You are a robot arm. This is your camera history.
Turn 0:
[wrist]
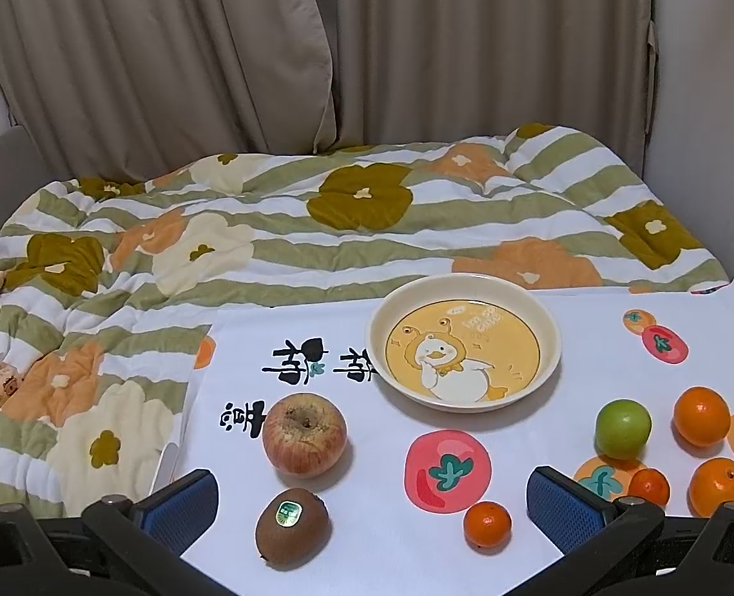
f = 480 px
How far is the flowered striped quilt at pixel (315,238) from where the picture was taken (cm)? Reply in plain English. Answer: 104.2 centimetres or so.
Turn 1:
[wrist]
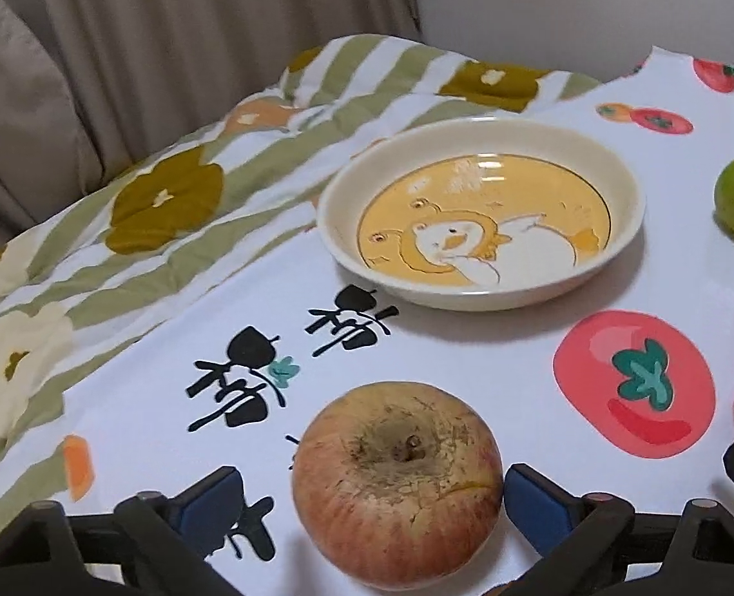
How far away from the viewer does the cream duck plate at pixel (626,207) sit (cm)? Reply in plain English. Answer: Approximately 24.5 centimetres.
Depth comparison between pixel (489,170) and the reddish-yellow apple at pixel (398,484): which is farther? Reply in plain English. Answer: Pixel (489,170) is deeper.
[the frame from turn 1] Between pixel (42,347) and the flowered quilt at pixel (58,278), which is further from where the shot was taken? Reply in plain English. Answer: The flowered quilt at pixel (58,278) sits farther back.
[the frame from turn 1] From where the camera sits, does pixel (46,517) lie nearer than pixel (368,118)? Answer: Yep
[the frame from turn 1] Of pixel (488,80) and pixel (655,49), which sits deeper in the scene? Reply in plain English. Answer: Pixel (488,80) is more distant.
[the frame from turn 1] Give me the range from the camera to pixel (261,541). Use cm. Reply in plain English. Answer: About 18.1 centimetres from the camera.
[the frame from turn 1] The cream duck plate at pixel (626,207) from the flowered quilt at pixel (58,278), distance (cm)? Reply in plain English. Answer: I'd say 89.4 centimetres.
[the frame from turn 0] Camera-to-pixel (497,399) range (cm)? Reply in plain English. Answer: Its depth is about 43.2 centimetres.
